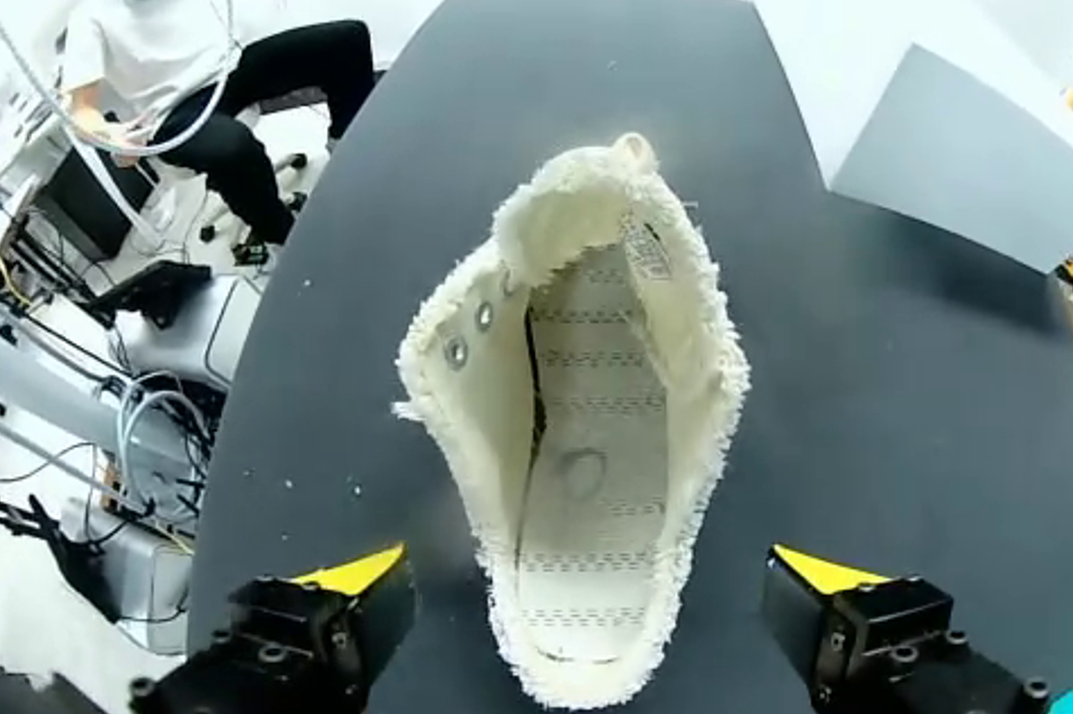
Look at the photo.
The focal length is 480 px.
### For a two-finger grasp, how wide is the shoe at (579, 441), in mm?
96 mm

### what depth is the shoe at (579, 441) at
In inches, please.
8.4 in

